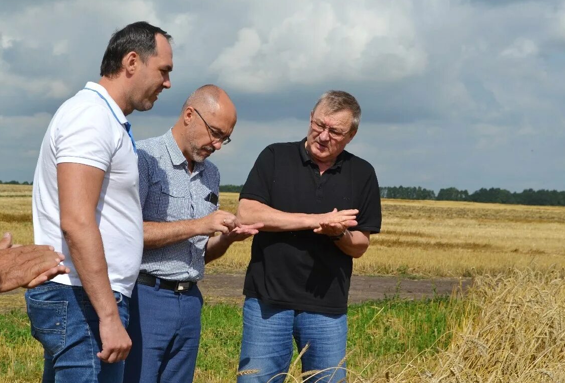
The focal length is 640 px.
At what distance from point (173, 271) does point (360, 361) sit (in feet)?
15.3

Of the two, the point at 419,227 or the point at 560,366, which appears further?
the point at 419,227

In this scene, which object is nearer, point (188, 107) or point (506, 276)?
point (188, 107)

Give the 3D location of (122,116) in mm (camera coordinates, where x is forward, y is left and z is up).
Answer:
(2816, 699, 327)

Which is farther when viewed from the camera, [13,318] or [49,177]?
[13,318]

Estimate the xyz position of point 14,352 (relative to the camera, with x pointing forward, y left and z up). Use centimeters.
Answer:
(721, 300, -180)

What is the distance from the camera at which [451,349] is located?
6.09 metres

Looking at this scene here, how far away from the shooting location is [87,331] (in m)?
2.64

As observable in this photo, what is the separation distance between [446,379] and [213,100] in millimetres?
2101

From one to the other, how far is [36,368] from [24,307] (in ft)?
18.5

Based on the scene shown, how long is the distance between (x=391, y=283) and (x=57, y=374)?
15.4 metres

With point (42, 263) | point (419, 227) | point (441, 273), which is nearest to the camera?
point (42, 263)

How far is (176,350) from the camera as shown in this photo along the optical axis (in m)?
3.54

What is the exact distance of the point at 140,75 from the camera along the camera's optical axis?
9.51 feet

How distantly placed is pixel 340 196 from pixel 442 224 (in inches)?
1889

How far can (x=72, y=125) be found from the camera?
8.41 feet

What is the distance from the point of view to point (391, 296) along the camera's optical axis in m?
14.0

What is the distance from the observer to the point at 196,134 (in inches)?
139

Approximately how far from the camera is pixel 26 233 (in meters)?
24.8

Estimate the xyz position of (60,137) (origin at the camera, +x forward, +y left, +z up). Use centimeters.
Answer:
(256, 88, 21)

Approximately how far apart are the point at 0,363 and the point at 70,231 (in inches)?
201

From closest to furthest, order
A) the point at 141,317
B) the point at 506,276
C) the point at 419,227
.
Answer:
the point at 141,317 → the point at 506,276 → the point at 419,227

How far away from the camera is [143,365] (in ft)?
10.9
